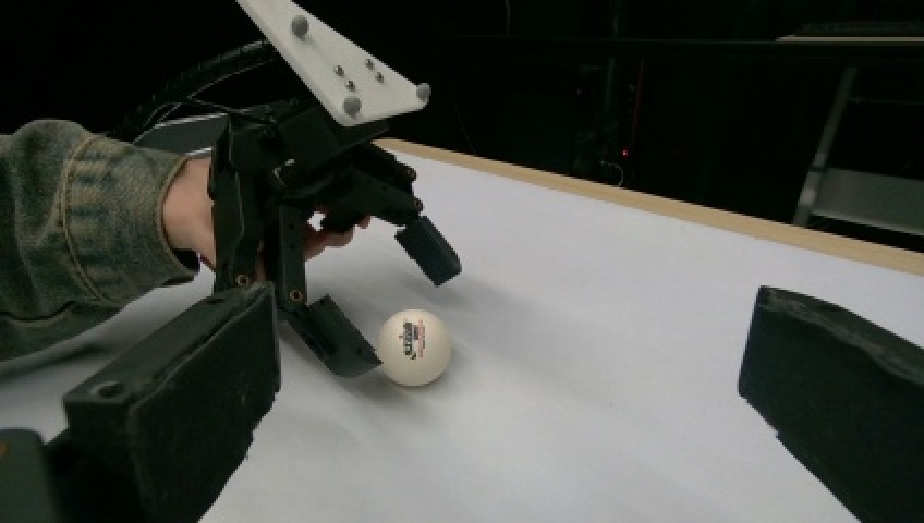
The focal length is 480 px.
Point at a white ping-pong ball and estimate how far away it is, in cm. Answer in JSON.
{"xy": [415, 343], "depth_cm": 23.3}
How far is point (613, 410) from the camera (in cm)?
23.4
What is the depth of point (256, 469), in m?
0.214
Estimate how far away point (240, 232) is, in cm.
20.5
